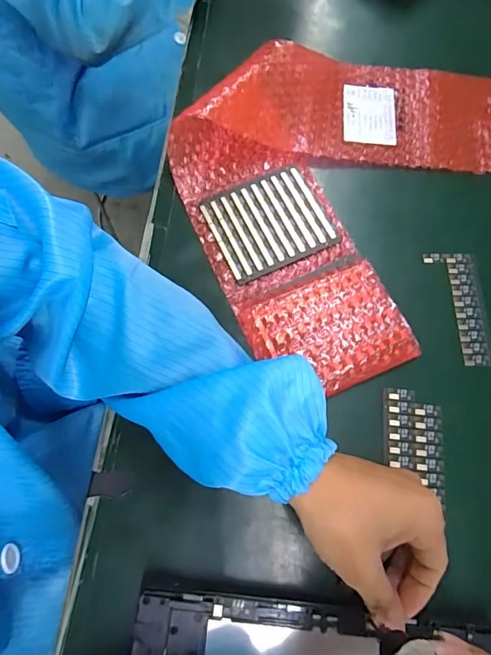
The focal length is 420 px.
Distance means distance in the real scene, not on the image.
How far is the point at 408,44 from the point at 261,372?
45.6cm

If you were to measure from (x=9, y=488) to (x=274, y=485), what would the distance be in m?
0.179

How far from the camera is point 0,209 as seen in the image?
0.259 m

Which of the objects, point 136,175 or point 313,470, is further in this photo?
point 136,175

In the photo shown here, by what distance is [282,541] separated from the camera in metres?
0.298

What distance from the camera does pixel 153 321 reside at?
273 millimetres

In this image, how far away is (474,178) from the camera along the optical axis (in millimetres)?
386

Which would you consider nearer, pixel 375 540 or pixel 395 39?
pixel 375 540

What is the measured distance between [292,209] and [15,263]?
0.741 feet

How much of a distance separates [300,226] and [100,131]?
427mm

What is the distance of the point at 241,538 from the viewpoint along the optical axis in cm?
30.1

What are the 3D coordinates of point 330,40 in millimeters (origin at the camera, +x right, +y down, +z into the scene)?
(92, -312, 459)

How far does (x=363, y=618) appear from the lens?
263 millimetres

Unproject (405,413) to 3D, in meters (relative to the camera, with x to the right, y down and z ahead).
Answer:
(0.123, 0.066, 0.324)

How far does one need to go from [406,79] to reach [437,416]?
1.076ft

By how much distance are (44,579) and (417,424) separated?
1.097 ft

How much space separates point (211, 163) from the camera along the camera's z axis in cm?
38.8

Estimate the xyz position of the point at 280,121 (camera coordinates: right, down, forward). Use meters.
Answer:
(0.032, -0.189, 0.387)

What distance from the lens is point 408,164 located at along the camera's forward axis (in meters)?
0.393

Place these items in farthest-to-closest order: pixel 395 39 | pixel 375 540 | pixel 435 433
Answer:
1. pixel 395 39
2. pixel 435 433
3. pixel 375 540

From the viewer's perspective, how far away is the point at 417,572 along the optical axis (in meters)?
0.257

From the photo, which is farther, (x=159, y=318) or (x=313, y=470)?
(x=159, y=318)

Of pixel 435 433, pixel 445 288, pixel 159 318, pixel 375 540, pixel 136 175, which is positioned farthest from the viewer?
pixel 136 175
